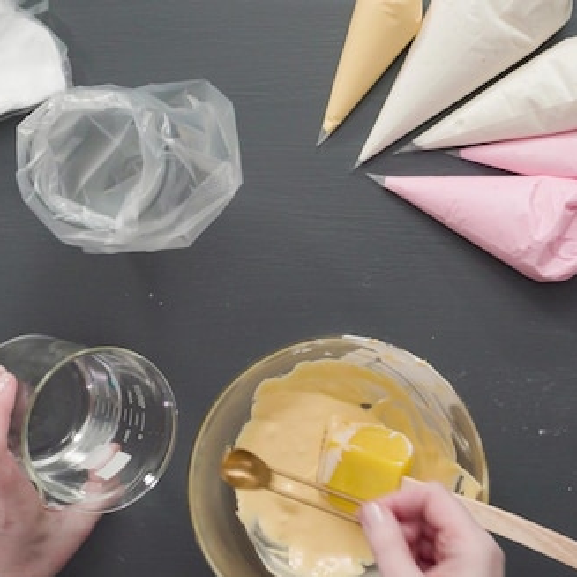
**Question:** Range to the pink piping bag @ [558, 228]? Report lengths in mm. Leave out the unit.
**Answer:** 922

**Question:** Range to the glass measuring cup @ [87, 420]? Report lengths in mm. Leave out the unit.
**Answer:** 904

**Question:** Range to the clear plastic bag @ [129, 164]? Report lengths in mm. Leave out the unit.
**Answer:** 910

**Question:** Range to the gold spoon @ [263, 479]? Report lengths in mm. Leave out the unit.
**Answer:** 861

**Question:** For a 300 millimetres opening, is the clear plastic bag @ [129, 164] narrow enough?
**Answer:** Yes

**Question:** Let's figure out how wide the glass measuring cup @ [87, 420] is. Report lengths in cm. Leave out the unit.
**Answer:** 12.1

